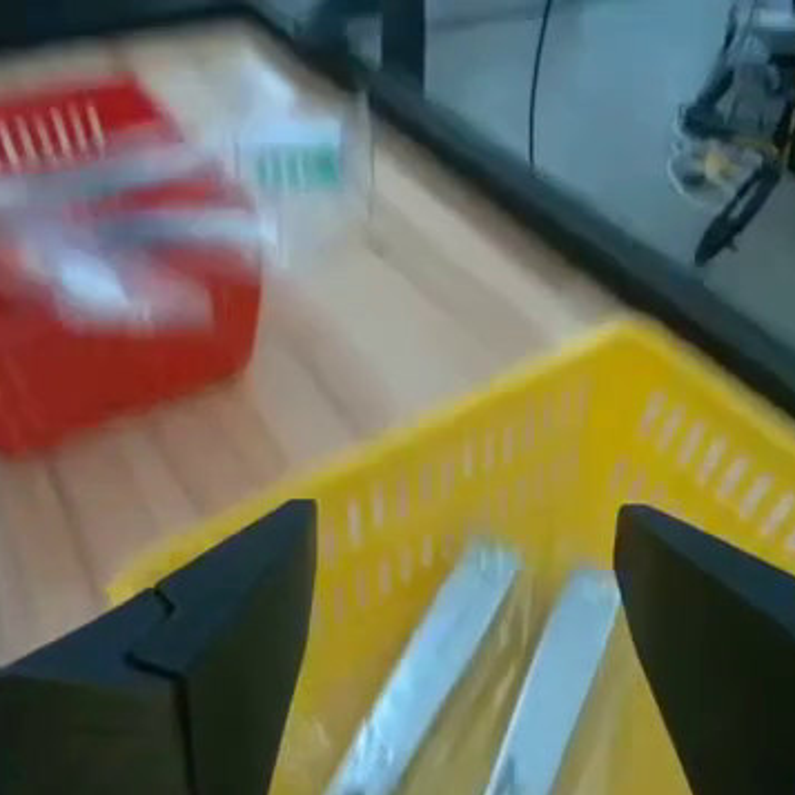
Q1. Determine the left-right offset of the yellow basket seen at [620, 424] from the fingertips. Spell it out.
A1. five centimetres to the right

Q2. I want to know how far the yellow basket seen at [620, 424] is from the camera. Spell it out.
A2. twenty-one centimetres

